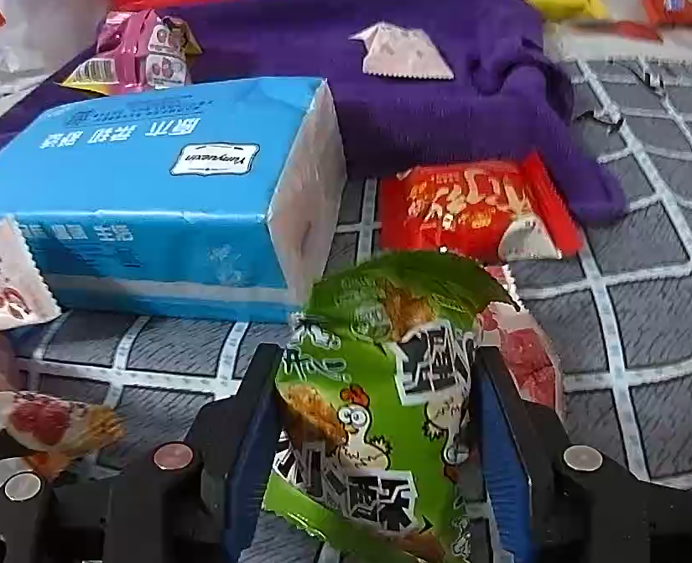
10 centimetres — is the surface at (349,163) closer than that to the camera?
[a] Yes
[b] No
b
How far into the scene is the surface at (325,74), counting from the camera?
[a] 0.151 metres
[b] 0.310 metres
b
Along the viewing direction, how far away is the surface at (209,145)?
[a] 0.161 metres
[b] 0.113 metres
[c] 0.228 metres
a
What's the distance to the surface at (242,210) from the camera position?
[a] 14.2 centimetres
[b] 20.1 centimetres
a
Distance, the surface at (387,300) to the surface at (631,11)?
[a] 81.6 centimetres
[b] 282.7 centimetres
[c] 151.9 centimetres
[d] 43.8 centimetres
d
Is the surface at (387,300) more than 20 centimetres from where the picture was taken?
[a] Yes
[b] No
b
